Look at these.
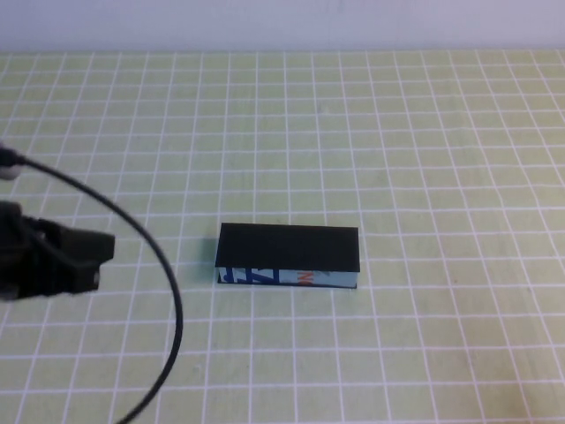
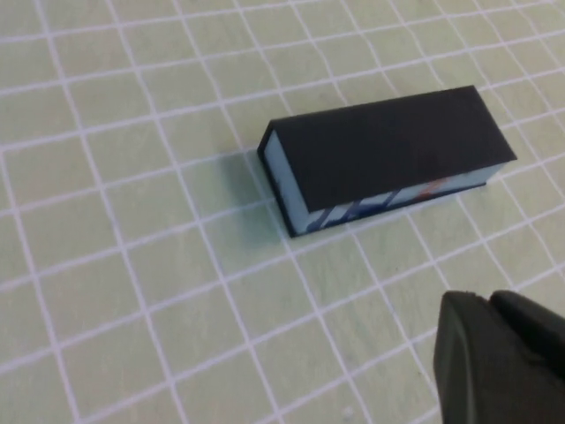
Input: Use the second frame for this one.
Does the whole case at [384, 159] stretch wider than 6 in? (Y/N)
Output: N
